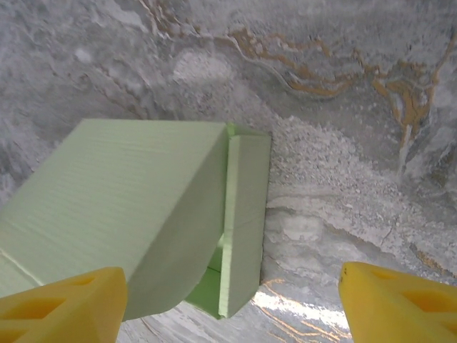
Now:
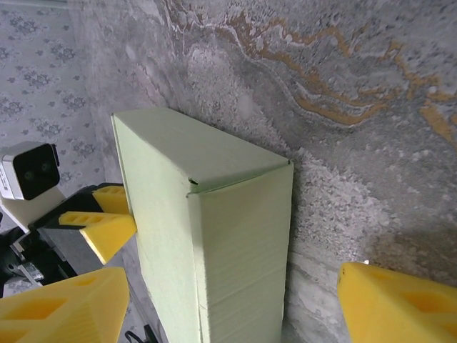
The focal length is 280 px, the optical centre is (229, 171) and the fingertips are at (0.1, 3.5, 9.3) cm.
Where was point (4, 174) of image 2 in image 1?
out of view
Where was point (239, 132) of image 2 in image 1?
[231, 114]
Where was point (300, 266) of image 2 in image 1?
[286, 206]
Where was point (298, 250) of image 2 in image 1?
[285, 193]
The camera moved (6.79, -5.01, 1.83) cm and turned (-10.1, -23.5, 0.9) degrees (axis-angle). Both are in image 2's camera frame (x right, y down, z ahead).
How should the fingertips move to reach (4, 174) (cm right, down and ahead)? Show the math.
Match in image 1: out of view, so can't triangulate
Depth ~ 22.5 cm
Right of the camera ~ -18.3 cm
Down from the camera ~ 0.2 cm
From the fingertips = (right, down, depth) - fingertips = (-18.3, 0.2, 22.5) - (0.1, 3.5, 9.3) = (-18.4, -3.3, 13.2) cm
Would closing now pinch that exact spot? no
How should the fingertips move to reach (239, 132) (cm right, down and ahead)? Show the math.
Match in image 1: (231, 114)
Lens distortion: small
Without the rotation = (231, 114) rotated by (10.1, 23.5, -0.9) degrees = (356, 50)
Shift in x = 356 - 239 = 117 px
Pixels from centre = 356 - 229 = 127 px
Depth = (focal length * move right - pixels from centre * move ahead) / shift = (280 * 6.79 - 127 * 1.83) / 117 = (1901.2 - 232.41) / 117 = 1668.79 / 117 = 14.3 cm
Right of the camera = (x - centre x) * depth / focal length = (239 - 229) * 14.3 / 280 = 0.5 cm
Down from the camera = (y - centre y) * depth / focal length = (132 - 171) * 14.3 / 280 = -2.0 cm
From the fingertips = (right, down, depth) - fingertips = (0.5, -2.0, 14.3) - (0.1, 3.5, 9.3) = (0.4, -5.5, 5.0) cm
Would closing now pinch that exact spot? no
